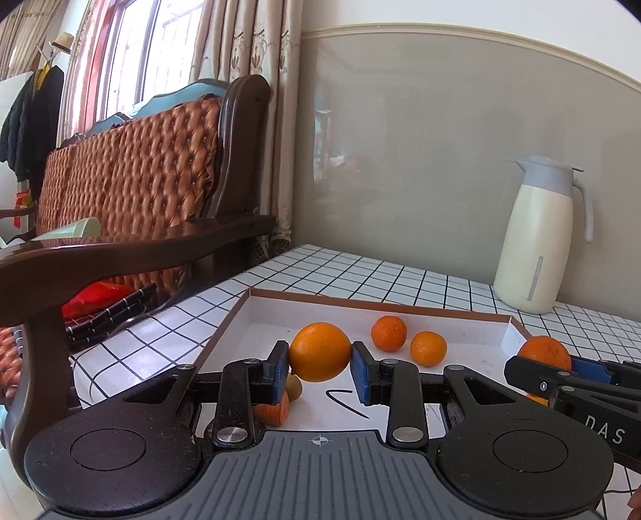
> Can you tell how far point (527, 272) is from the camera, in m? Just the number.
0.416
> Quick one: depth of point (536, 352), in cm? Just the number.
14.6
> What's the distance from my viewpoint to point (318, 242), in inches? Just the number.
28.8
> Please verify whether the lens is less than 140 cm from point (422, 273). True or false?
true
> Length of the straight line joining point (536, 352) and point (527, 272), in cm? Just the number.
34.7
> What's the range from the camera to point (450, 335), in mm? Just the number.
333
